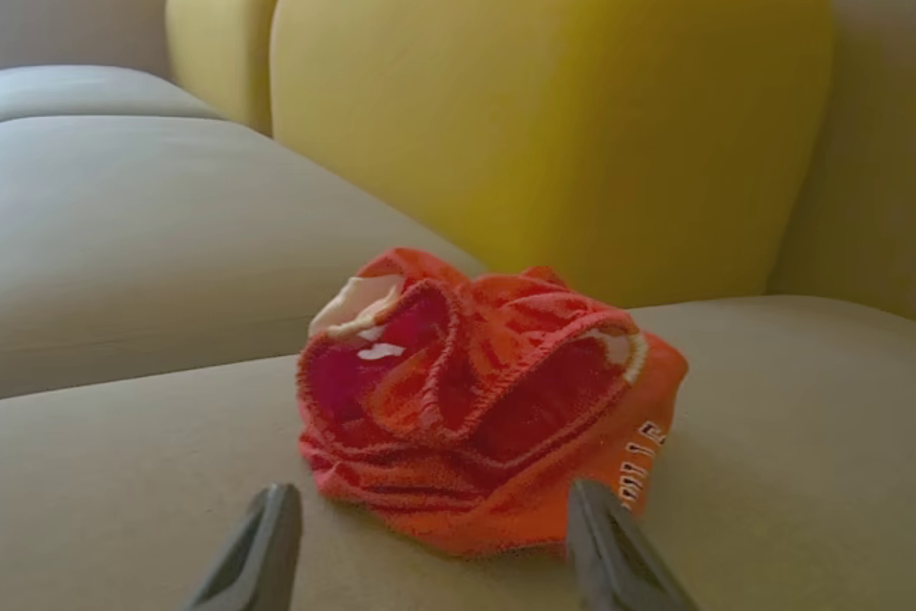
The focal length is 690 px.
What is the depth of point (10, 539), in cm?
27.3
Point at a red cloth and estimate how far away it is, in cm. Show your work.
Location: (488, 386)
Edge pixels: (310, 342), (651, 467)
Size in pixels = sqrt((651 - 310)**2 + (467 - 342)**2) = 363 px
True size ~ 14.8 cm
Depth = focal length * true size / size in pixels = 690 * 14.8 / 363 = 28.1 cm
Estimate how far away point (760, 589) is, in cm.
27.7
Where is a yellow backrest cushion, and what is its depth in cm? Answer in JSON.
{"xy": [557, 83], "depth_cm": 69.2}
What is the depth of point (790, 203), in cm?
77.0
